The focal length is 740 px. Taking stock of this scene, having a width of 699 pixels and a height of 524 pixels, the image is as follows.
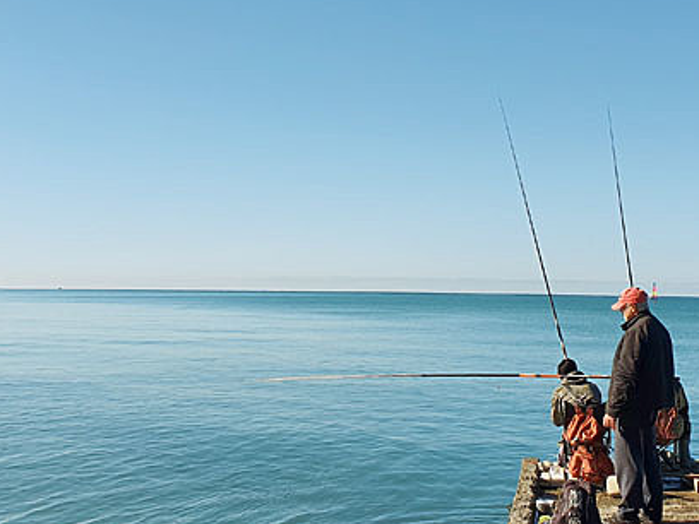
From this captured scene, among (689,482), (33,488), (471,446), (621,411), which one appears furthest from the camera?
(471,446)

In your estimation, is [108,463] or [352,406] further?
[352,406]

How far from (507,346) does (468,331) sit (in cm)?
1864

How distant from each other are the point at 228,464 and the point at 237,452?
1048mm

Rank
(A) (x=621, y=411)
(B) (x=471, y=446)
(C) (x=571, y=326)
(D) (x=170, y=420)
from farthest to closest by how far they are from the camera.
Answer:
1. (C) (x=571, y=326)
2. (D) (x=170, y=420)
3. (B) (x=471, y=446)
4. (A) (x=621, y=411)

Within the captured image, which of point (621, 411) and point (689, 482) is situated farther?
point (689, 482)

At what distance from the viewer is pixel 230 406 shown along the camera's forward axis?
21.0 m

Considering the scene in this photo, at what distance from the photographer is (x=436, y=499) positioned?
1162cm

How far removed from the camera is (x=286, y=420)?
1902 cm

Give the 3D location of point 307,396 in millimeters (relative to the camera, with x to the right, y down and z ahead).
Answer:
(-1344, 4362, 23803)

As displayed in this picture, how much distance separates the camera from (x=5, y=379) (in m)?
26.3

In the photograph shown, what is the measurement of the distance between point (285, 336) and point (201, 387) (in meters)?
29.5

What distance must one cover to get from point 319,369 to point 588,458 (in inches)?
1011

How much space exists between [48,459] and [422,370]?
19.8 m

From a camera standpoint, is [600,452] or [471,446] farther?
[471,446]

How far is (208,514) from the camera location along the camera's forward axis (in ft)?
35.3

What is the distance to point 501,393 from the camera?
24.2 metres

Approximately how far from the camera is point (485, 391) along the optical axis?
24542 millimetres

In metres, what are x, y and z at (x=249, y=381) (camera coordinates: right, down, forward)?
(-3.56, 4.27, 26.42)

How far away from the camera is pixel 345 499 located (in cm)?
1168

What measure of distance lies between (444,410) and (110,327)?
48.4m

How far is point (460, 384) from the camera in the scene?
26.4 metres

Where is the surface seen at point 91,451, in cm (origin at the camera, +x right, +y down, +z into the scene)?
(-512, 378, 1487)
